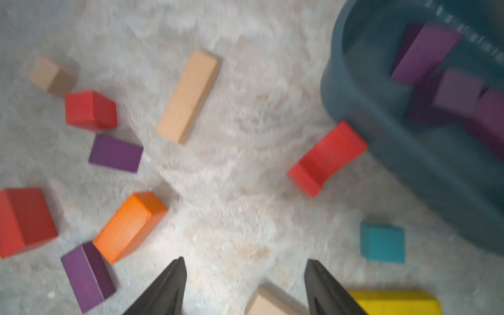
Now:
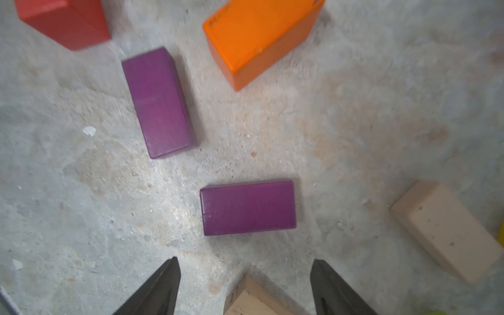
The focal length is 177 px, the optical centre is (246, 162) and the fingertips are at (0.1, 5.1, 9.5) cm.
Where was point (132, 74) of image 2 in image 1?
[67, 264]
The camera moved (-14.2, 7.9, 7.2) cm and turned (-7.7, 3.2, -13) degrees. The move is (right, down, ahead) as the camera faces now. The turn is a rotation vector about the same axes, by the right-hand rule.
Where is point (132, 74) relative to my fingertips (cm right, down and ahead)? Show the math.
Same point in image 1: (67, 264)
Lens distortion: small, but non-square pixels can throw off triangulation
Depth by eye: about 10.8 cm
Right of the camera: about -7.0 cm
Down from the camera: about -5.0 cm
From the fingertips = (right, down, depth) - fingertips = (-7.0, -5.0, 10.8) - (0.1, 5.1, 9.5) = (-7.1, -10.1, 1.3) cm
Between the fingers? no
